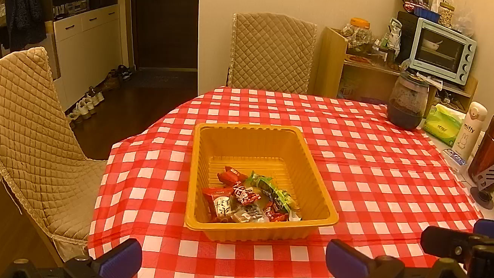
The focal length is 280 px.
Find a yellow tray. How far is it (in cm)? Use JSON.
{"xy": [276, 152], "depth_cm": 59.9}
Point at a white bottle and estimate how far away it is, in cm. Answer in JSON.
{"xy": [471, 125], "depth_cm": 59.9}
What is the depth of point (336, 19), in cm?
140.5
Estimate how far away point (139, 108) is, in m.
2.439
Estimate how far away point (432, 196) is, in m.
0.531
